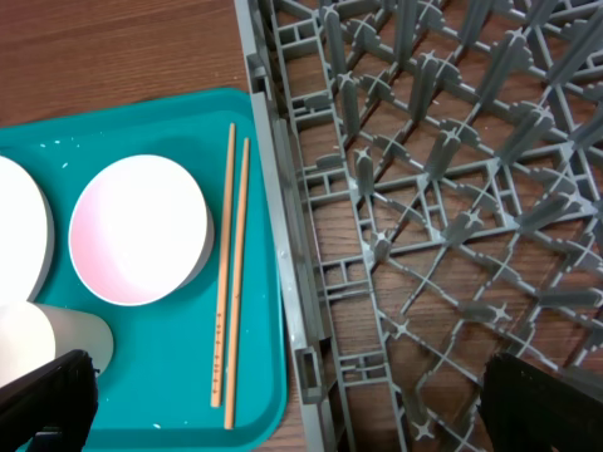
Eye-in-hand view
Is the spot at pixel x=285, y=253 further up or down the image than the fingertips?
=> Up.
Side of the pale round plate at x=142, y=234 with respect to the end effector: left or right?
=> left
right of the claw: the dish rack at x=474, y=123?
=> Yes.
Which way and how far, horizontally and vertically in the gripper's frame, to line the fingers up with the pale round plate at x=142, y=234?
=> Left: 13.0 cm and down: 8.6 cm.
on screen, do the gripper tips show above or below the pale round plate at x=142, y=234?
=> Below.
